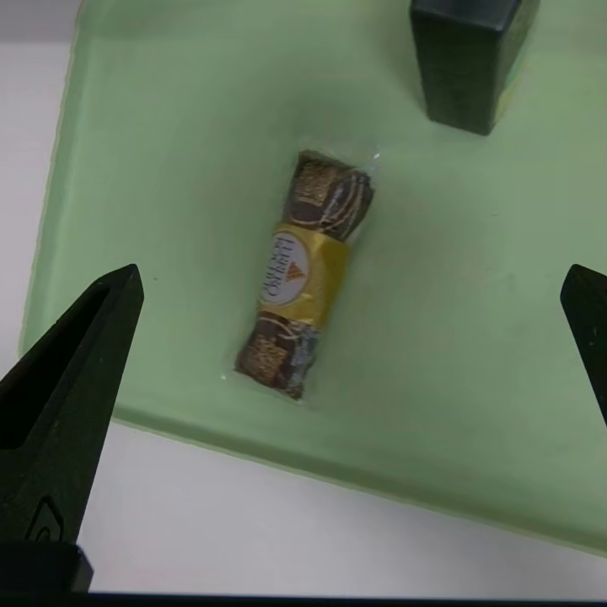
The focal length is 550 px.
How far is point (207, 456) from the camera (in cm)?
30.9
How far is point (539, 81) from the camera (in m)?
0.266
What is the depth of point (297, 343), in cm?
26.0
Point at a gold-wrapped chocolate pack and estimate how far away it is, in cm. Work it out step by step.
Pixel: (330, 195)
Opposite edges: (262, 383), (341, 162)
Apparent size = √((341 - 262)² + (383 - 162)²) = 235 px
Real size ≈ 11.3 cm
Distance = focal length × real size / apparent size = 550 × 11.3 / 235 = 26.4 cm
